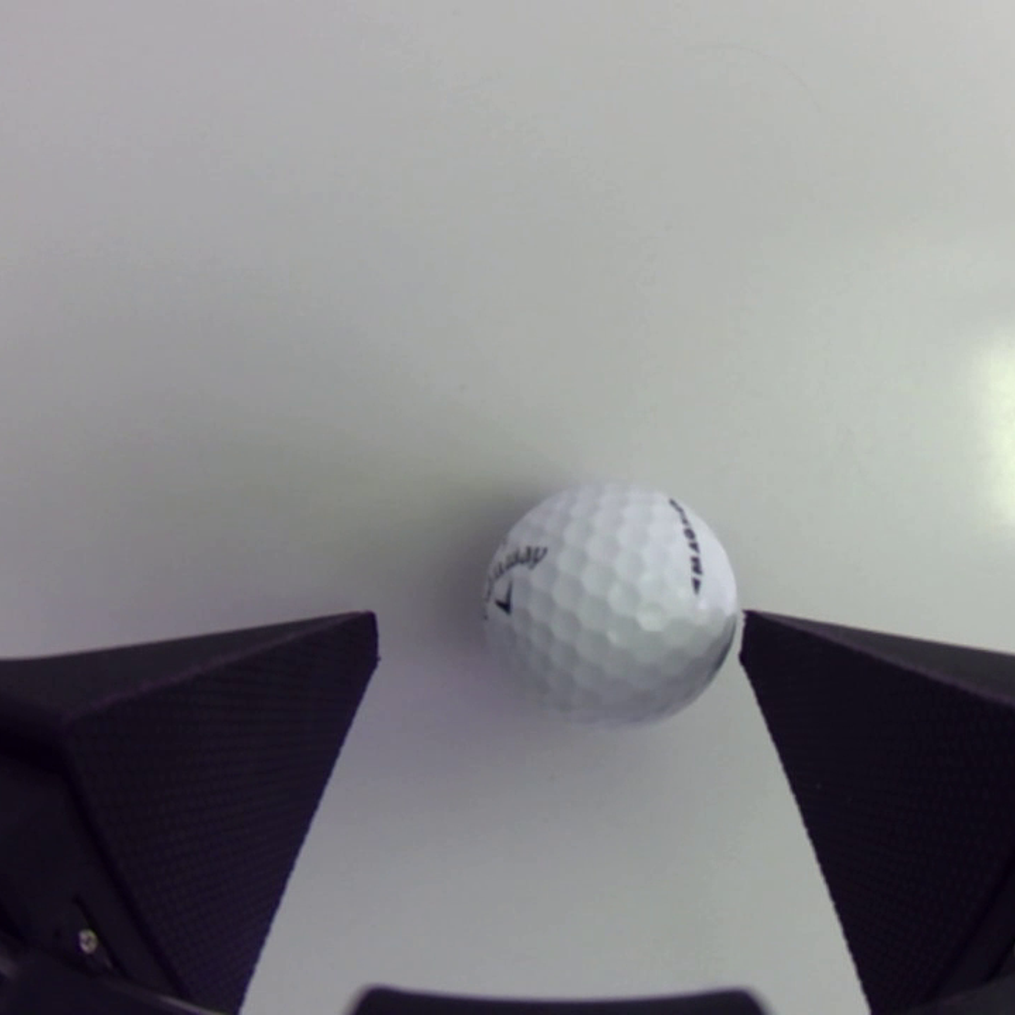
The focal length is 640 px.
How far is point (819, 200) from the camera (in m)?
0.133
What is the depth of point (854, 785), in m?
0.073
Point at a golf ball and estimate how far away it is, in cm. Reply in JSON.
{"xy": [609, 602], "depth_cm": 9.5}
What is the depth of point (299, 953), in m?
0.132
